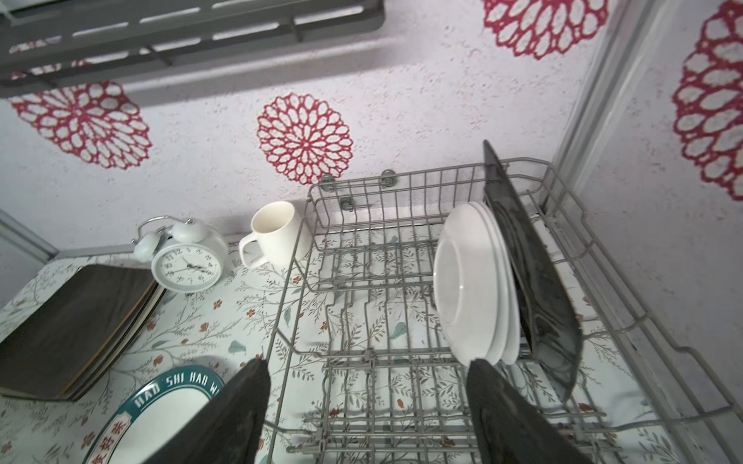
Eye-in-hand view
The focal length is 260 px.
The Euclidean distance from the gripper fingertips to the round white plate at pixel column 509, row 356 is 9.0in.
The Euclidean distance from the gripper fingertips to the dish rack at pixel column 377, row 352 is 12.0in.
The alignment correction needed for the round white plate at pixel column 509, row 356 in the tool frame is 5.5in to the right and 5.4in down.
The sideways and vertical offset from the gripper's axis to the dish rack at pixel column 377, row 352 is 0.4in to the right and 9.1in down.
